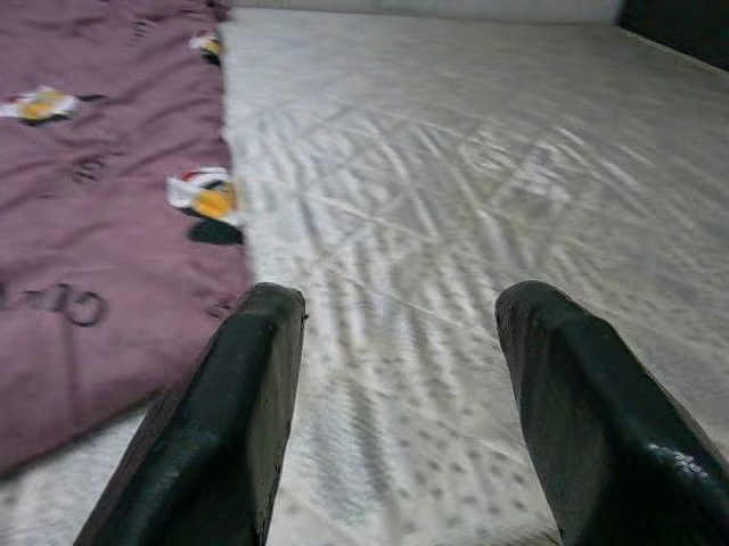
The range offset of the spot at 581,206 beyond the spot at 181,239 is 0.158 metres.
